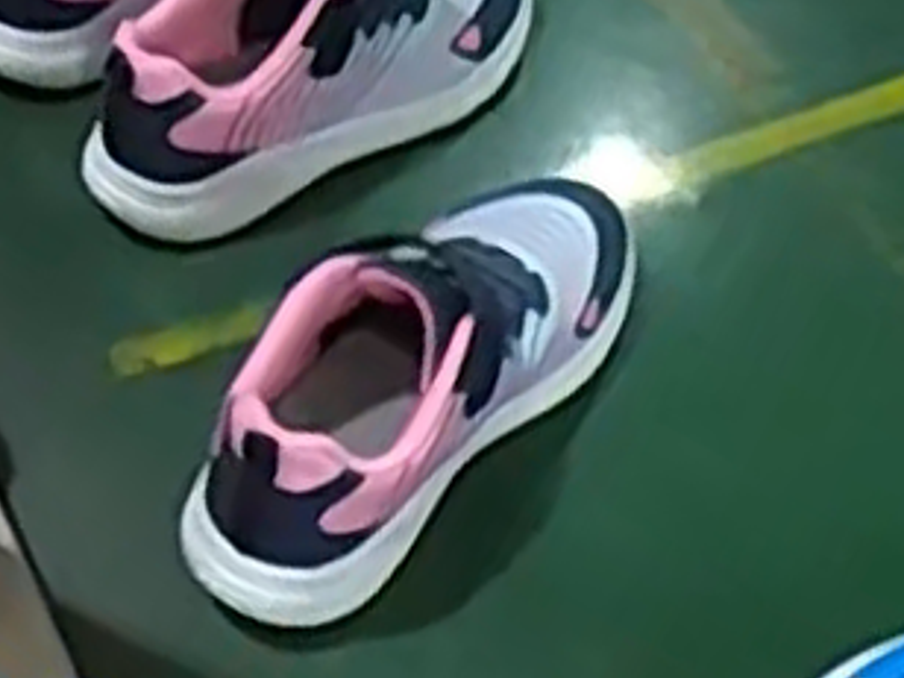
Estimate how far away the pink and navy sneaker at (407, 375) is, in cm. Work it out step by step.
Opposite edges: (587, 184), (196, 581)
True size across the line of sight ≈ 20.9 cm
Size in the image = √((587 − 196)² + (581 − 184)²) = 557 px
Focal length ≈ 1870 px
Depth = focal length × true size ÷ size in the image = 1870 × 20.9 ÷ 557 = 70.2 cm
